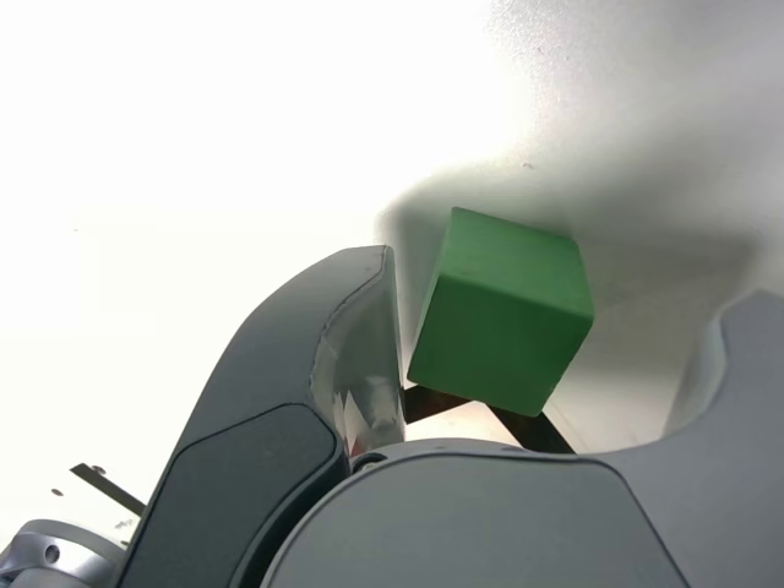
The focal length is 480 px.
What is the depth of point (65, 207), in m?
0.181
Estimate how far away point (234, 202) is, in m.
0.165
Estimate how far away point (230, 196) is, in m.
0.163
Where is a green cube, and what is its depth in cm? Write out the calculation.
Location: (507, 312)
Opposite edges: (428, 293), (583, 336)
Size in pixels = √((583 − 428)² + (336 − 293)²) = 161 px
Real size ≈ 3.8 cm
Distance = focal length × real size / size in pixels = 480 × 3.8 / 161 = 11.3 cm
